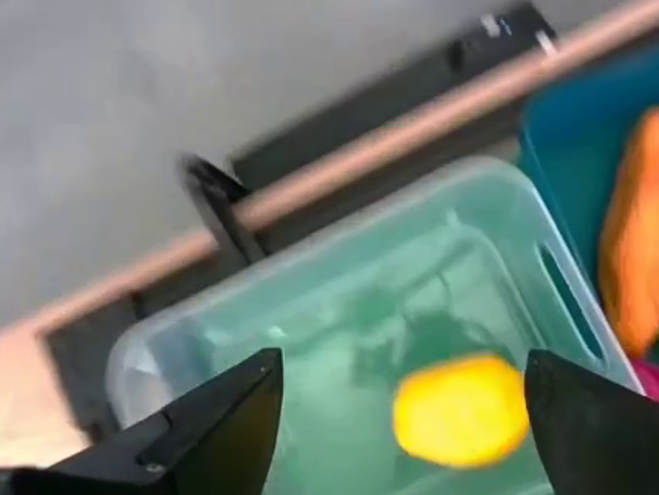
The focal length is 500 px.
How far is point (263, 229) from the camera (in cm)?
30.0
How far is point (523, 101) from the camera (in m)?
0.282
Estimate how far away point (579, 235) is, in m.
0.278
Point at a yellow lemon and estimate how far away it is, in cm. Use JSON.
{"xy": [460, 410], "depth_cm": 24.4}
